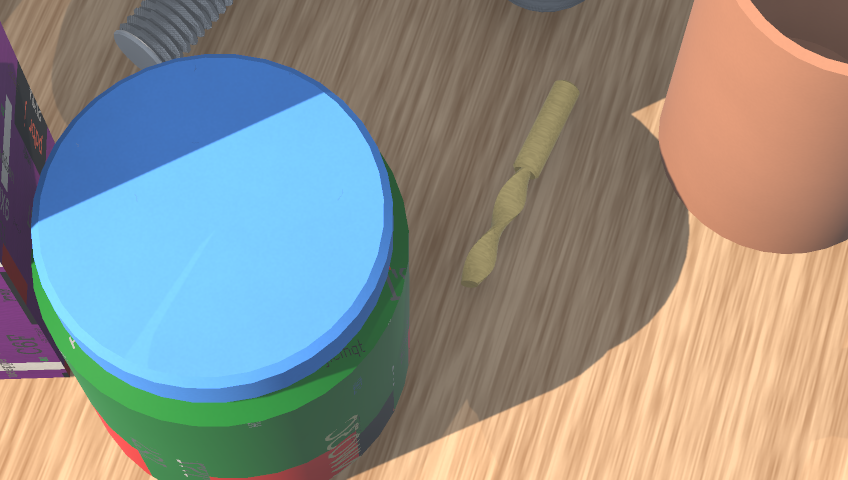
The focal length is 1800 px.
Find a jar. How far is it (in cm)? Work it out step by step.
Pixel: (226, 270)
Endpoints: (32, 267), (408, 267)
Span in the image = 408 - 32 = 376 px
Actual span ~ 8.6 cm
Distance = focal length * actual span / span in the image = 1800 * 8.6 / 376 = 41.2 cm
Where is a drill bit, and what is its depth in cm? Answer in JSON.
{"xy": [519, 181], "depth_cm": 51.1}
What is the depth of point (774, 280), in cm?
50.8
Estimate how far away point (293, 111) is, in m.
0.41
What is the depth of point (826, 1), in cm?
50.8
